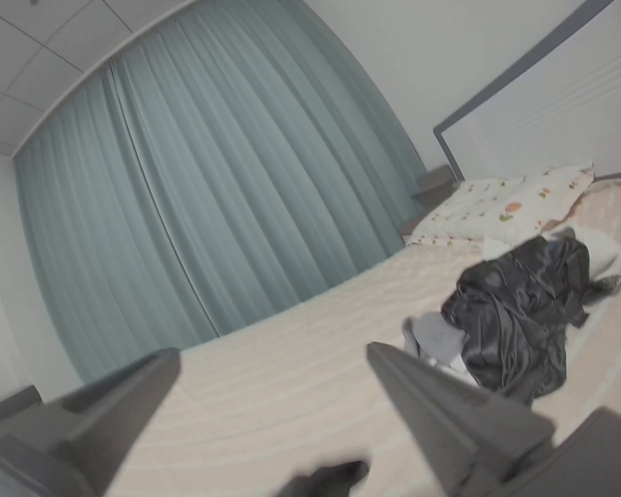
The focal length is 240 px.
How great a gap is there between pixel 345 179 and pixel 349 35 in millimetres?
1008

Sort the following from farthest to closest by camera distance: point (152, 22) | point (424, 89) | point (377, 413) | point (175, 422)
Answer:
point (152, 22) > point (424, 89) > point (175, 422) > point (377, 413)

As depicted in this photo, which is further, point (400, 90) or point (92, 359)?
point (92, 359)

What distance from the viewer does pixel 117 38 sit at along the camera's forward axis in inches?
44.96

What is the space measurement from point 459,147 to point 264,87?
124.7cm

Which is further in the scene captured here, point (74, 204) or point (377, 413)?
point (74, 204)

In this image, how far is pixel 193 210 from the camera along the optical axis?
1.407m

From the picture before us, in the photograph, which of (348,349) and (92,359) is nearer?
(348,349)

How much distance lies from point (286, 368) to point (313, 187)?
1.089 metres

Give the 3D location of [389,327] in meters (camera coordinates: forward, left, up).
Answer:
(0.583, -0.201, -0.198)

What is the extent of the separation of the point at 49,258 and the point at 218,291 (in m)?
1.761

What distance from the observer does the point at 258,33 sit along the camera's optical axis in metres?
1.339

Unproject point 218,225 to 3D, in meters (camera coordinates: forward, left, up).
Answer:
(1.424, 0.583, 0.142)

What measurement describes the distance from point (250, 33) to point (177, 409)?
7.383 feet

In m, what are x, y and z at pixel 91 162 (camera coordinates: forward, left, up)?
(1.321, 1.736, 0.679)

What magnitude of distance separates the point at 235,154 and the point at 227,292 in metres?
0.895

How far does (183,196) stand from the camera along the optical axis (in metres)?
1.395

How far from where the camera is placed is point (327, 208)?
1456 mm

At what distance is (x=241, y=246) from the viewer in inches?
56.77

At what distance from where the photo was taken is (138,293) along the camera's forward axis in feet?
4.677

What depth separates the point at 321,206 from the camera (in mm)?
1453

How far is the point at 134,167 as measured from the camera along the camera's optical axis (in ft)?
4.435

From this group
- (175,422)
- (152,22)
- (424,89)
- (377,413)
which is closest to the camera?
(377,413)
